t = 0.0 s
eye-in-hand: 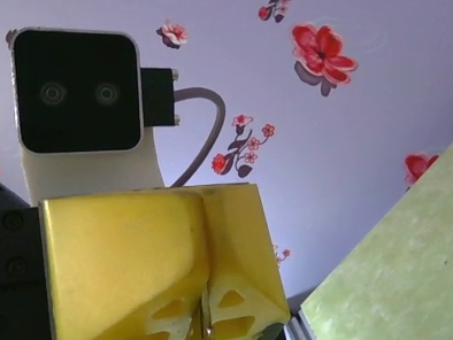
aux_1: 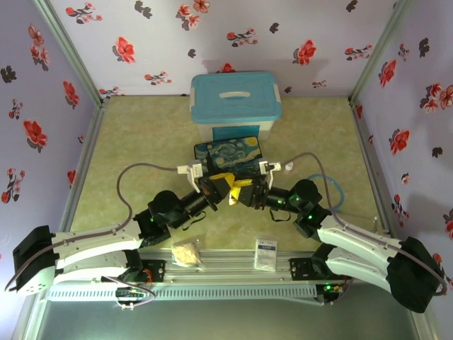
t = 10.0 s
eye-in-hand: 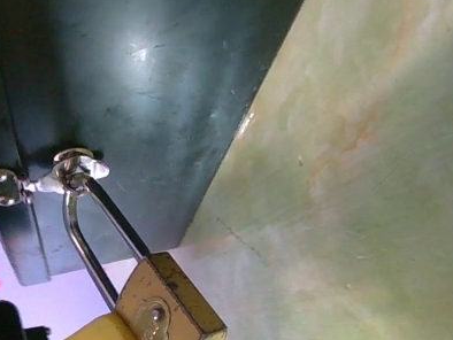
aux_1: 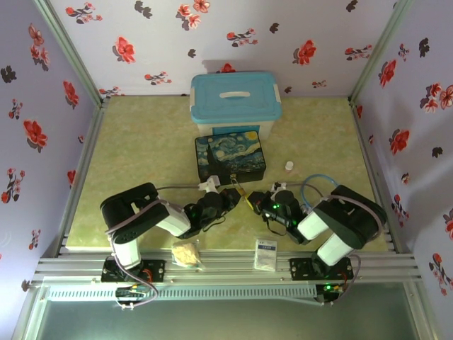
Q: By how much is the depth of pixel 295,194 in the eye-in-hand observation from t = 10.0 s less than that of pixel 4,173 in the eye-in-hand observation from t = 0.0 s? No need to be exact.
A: 0.58 meters
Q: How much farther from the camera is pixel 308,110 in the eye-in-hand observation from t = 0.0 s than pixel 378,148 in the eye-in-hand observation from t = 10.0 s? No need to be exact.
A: 0.62 meters
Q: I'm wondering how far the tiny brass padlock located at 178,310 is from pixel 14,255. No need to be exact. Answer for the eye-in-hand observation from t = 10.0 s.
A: Around 0.12 meters
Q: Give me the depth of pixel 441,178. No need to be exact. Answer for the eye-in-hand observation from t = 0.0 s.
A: Around 0.62 meters
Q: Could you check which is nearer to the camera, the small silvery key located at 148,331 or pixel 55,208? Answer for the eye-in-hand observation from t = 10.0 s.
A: The small silvery key located at 148,331
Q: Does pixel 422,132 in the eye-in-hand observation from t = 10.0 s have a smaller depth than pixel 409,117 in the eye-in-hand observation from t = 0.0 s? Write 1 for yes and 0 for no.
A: 1
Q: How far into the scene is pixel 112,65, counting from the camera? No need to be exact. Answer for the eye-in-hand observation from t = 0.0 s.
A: Around 0.16 meters
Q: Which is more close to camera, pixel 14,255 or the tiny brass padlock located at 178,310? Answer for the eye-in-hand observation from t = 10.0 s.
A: The tiny brass padlock located at 178,310
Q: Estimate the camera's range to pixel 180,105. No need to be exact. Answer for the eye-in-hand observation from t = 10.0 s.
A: Around 0.13 meters
